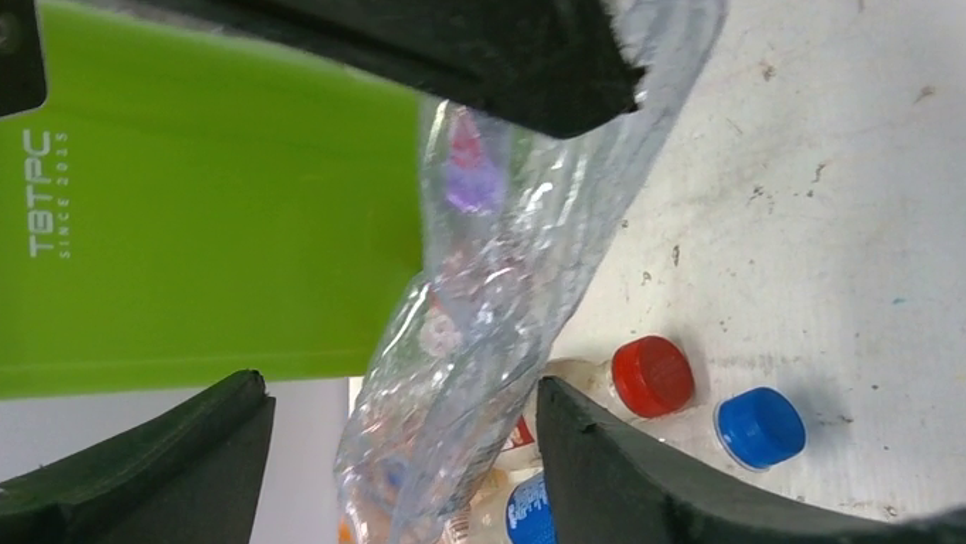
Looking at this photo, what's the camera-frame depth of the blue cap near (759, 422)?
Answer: approximately 24.1 cm
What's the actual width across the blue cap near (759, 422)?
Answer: approximately 3.3 cm
